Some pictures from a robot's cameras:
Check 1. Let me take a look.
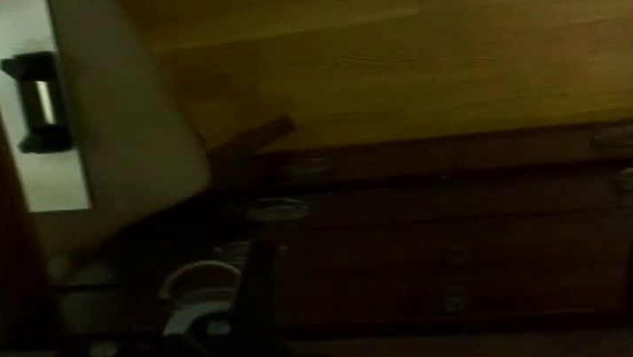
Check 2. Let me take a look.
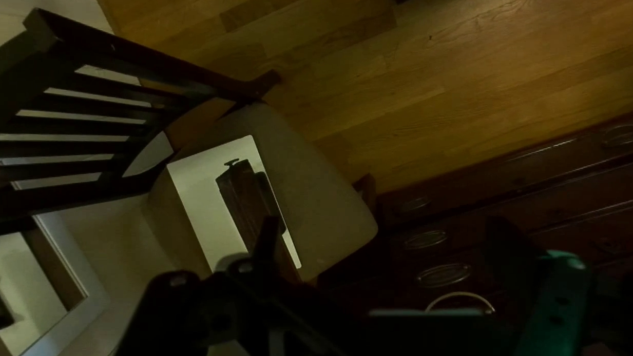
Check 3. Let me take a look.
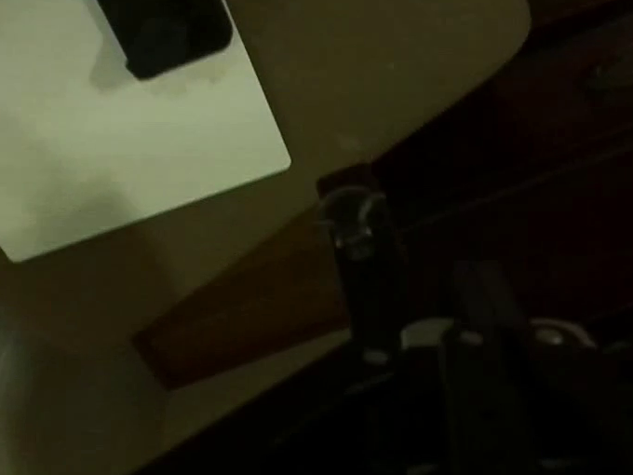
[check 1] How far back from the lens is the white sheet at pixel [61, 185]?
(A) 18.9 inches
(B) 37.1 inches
(B)
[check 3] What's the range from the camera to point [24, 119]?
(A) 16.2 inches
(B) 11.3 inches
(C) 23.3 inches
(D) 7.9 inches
(A)
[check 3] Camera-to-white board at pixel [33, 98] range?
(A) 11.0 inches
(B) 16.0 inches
(B)
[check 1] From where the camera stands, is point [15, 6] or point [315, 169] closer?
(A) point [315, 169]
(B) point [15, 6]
(B)
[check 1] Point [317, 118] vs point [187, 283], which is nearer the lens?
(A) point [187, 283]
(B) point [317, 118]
(A)
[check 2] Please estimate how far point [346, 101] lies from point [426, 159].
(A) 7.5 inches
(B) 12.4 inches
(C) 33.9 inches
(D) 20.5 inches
(B)
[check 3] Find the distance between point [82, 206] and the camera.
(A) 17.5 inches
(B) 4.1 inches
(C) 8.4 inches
(A)
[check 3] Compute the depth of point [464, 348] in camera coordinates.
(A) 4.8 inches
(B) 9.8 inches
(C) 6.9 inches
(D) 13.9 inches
(A)
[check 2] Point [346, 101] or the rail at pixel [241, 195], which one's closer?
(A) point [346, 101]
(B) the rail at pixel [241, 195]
(B)
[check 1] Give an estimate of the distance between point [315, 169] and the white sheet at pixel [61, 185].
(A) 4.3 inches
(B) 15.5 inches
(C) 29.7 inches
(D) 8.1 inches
(B)
